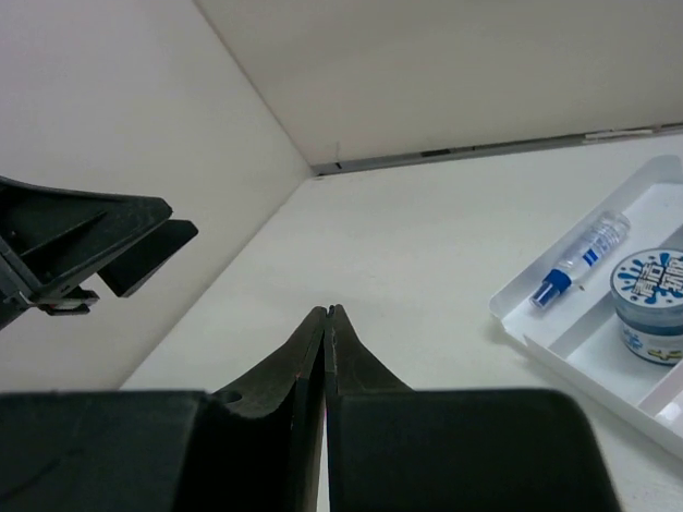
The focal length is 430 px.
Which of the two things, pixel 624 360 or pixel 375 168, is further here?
pixel 375 168

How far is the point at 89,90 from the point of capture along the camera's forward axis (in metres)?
0.727

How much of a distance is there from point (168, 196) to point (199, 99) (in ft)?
0.674

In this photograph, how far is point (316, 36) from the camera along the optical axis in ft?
2.481

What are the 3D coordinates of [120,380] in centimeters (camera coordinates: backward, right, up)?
(-79.1, -40.9, -23.1)

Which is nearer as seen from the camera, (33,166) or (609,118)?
(609,118)

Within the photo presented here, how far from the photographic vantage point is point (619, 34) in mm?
514

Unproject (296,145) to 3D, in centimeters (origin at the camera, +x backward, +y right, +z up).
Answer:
(-101.8, -10.5, 26.1)

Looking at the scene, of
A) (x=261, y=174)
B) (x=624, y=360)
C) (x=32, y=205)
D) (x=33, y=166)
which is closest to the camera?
(x=32, y=205)

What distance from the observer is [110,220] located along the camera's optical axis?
24.7 centimetres

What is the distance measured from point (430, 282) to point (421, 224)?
13.2cm

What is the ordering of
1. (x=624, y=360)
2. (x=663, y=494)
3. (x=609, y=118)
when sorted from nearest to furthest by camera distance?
1. (x=663, y=494)
2. (x=624, y=360)
3. (x=609, y=118)

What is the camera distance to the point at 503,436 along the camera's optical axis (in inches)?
1.23

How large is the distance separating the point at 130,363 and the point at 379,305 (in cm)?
52.3

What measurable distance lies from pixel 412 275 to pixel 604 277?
8.89 inches

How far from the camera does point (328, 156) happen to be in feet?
3.232

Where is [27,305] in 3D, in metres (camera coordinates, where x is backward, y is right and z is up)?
(-0.241, -0.177, -0.028)

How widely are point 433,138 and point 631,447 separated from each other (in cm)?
59.6

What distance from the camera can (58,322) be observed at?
719 millimetres

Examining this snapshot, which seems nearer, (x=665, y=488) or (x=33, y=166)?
(x=665, y=488)

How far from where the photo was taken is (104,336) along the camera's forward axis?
0.768m

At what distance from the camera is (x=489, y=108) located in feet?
2.235

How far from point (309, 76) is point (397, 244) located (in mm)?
410
